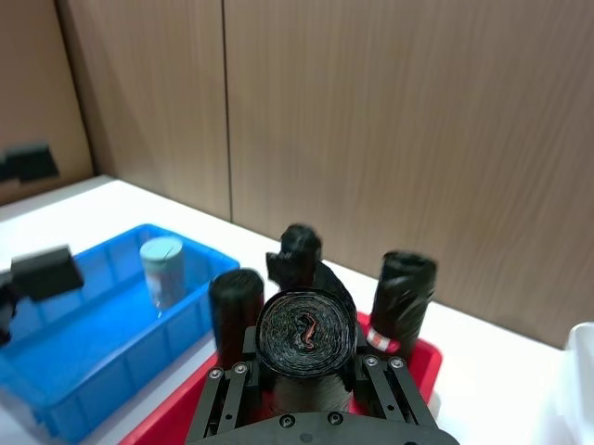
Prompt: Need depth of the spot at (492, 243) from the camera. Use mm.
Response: Roughly 439mm from the viewpoint.

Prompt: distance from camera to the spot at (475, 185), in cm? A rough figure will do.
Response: The spot at (475, 185) sits about 42cm away.

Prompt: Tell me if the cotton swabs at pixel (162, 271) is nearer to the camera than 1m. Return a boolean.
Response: true

